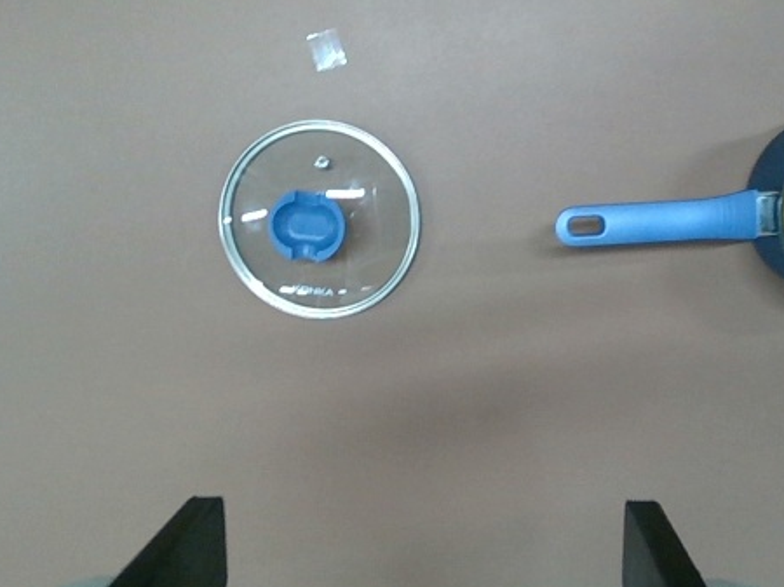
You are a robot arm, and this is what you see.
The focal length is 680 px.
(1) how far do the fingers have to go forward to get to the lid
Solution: The approach-axis offset between the TCP and the lid is 0.392 m.
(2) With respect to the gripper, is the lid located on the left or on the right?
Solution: To center on the lid, the arm must translate left.
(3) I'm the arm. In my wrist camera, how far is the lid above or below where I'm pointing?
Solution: In the end effector's frame, the lid's up/down displacement from the approach line is 0.073 m up.
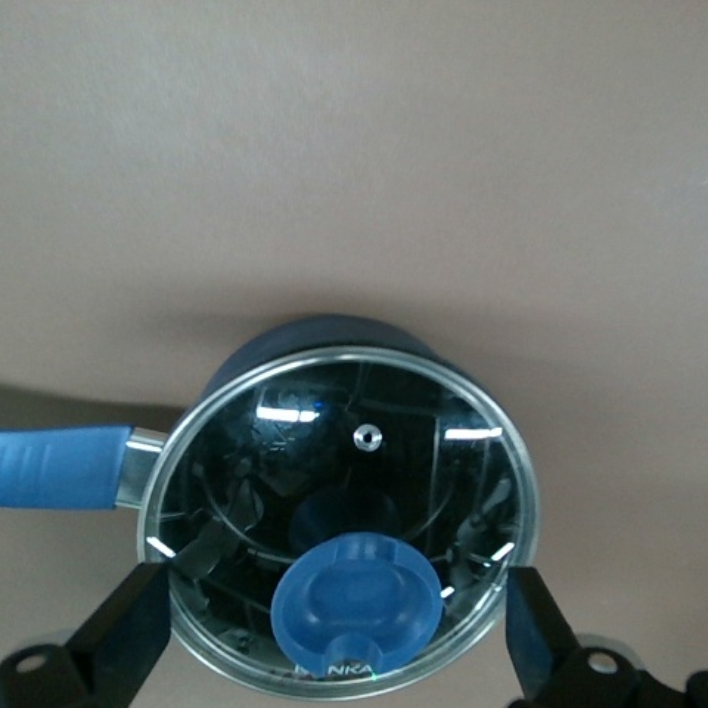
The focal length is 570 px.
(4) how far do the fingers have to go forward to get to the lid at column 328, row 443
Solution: The approach-axis offset between the TCP and the lid at column 328, row 443 is 0.075 m.
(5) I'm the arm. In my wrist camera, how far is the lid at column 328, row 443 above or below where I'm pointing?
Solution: In the end effector's frame, the lid at column 328, row 443's up/down displacement from the approach line is 0.022 m up.
